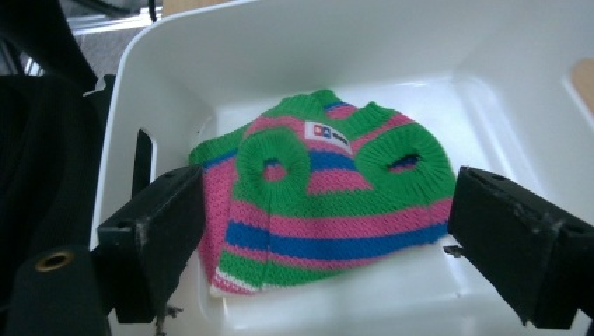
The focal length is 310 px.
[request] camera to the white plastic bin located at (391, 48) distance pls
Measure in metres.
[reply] Looks like 0.236 metres.
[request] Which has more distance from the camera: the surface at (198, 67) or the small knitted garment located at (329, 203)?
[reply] The surface at (198, 67) is further.
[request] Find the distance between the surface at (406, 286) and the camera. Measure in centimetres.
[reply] It's about 20.3 centimetres away.
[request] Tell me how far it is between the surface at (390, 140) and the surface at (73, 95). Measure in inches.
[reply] About 12.1 inches apart.
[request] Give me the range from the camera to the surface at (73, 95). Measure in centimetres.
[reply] 30.2 centimetres from the camera.
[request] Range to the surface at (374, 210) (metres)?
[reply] About 0.190 metres from the camera.
